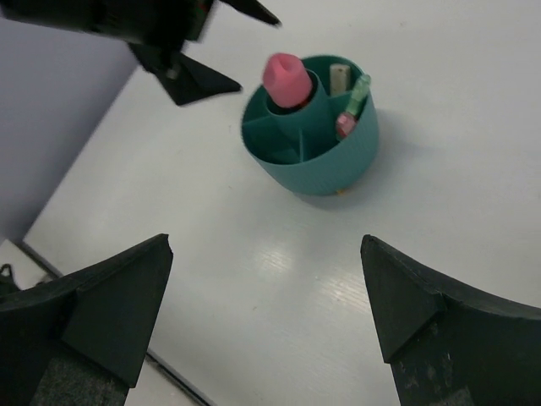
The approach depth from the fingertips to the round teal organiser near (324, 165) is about one hundred fifty-seven millimetres.
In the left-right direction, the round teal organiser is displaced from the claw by fifty millimetres right.
